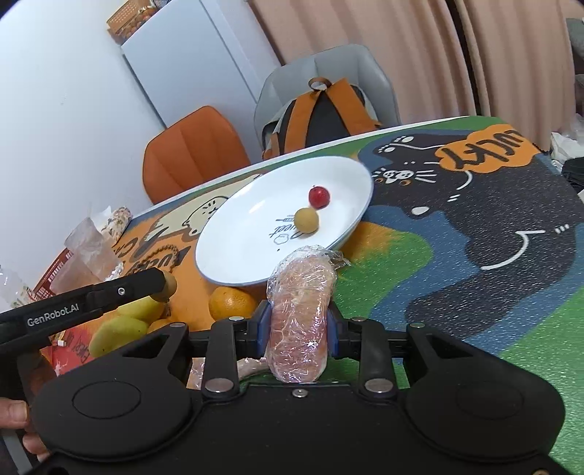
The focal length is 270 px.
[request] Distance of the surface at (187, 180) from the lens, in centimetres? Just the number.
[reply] 112.4
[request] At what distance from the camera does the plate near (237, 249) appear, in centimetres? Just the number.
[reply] 31.4
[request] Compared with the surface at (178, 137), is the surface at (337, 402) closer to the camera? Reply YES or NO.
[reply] YES
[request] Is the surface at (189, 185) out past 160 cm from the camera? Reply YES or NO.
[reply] NO
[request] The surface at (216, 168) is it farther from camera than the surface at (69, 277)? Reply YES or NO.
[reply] YES
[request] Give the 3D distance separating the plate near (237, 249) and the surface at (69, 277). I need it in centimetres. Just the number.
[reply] 32.0
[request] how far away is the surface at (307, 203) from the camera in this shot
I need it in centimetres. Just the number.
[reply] 33.2
